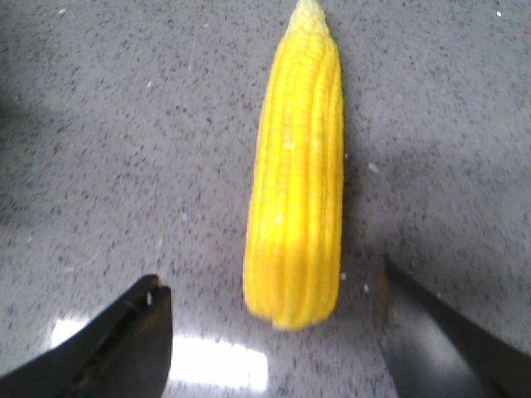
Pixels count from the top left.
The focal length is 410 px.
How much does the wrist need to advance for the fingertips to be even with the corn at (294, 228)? Approx. 8.2 centimeters.
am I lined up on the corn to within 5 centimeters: Yes.
